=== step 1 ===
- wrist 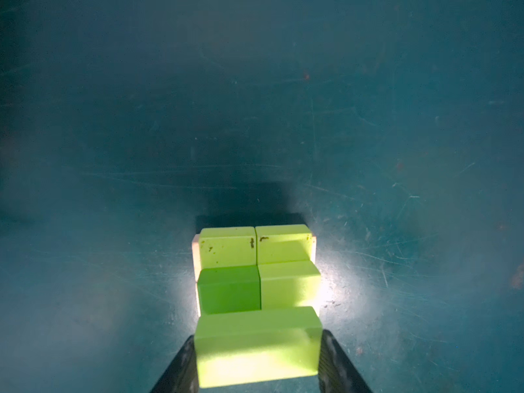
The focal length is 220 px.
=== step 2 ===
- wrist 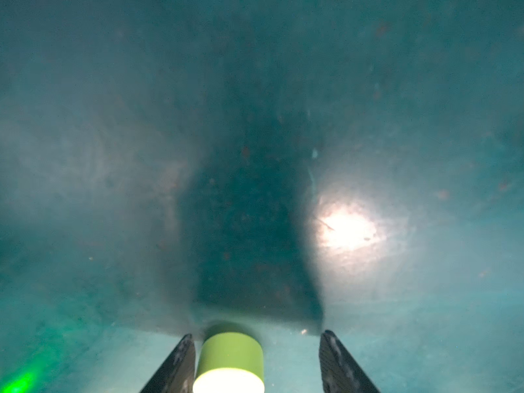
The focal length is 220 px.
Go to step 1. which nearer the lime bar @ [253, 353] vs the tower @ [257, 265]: The lime bar
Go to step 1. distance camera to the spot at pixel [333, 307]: 16.6 cm
